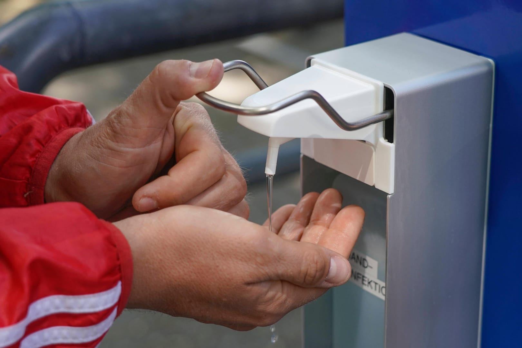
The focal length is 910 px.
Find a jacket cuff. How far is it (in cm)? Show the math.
Pixel: (122, 264)
Opposite edges: (115, 226), (120, 313)
Apparent size = sqrt((120 - 115)**2 + (313 - 226)**2) = 87 px
True size ~ 6.0 cm
Depth = focal length * true size / apparent size = 910 * 6.0 / 87 = 62.8 cm
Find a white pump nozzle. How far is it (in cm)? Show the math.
Pixel: (273, 154)
Opposite edges: (266, 174), (279, 138)
Apparent size = sqrt((279 - 266)**2 + (174 - 138)**2) = 38 px
True size ~ 2.8 cm
Depth = focal length * true size / apparent size = 910 * 2.8 / 38 = 67.1 cm
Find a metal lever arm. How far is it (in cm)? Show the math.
Pixel: (285, 101)
Opposite edges: (197, 93), (390, 117)
Apparent size = sqrt((390 - 197)**2 + (117 - 93)**2) = 194 px
True size ~ 13.2 cm
Depth = focal length * true size / apparent size = 910 * 13.2 / 194 = 61.9 cm
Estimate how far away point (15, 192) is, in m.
0.794
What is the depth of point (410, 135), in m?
0.656
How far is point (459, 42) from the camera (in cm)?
69.9
